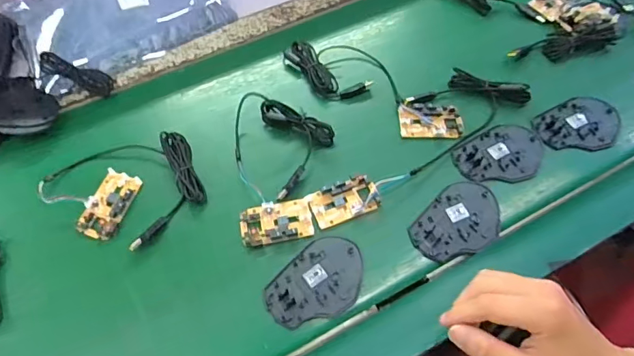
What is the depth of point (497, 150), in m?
0.532
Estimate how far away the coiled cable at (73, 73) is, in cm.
61.2
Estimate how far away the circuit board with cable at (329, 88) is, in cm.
60.6
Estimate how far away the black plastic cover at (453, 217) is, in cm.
49.3
